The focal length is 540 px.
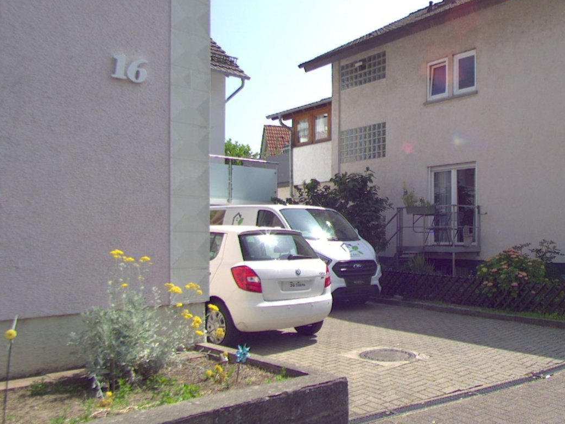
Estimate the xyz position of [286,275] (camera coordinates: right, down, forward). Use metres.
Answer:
(0.07, 0.75, 6.75)

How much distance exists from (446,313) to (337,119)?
9265 millimetres

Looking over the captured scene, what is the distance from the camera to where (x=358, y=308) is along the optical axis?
32.6ft

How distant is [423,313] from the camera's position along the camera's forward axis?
30.8 feet

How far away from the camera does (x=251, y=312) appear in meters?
6.45

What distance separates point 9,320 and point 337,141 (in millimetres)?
13600

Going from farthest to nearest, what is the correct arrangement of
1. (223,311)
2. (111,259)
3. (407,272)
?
(407,272) → (223,311) → (111,259)

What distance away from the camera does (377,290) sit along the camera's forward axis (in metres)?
9.97

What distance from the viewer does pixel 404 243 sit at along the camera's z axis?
1475 cm

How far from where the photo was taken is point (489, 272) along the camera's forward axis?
938 centimetres

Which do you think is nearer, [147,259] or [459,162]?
[147,259]

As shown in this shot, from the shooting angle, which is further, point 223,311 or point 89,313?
point 223,311

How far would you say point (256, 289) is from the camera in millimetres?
6586

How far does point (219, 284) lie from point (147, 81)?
254 centimetres

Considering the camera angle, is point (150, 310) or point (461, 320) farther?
point (461, 320)

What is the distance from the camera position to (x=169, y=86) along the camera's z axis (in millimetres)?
5354

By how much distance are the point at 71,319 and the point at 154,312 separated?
0.65m

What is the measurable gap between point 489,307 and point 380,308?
2001mm

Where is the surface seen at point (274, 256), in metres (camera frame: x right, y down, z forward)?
(-0.09, 0.55, 7.05)

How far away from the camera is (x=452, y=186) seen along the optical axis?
44.8 ft

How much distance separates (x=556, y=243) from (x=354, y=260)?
489cm

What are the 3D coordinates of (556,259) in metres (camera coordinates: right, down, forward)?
(5.97, 0.99, 11.11)

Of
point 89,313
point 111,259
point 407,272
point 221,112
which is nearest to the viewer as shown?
point 89,313
